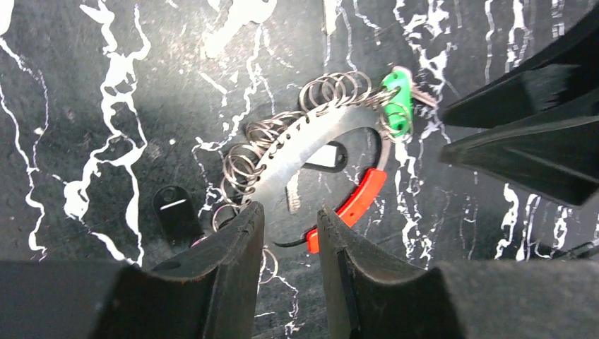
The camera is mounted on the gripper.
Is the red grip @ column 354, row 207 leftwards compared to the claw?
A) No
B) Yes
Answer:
A
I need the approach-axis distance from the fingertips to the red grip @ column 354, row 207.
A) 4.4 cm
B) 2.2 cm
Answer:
A
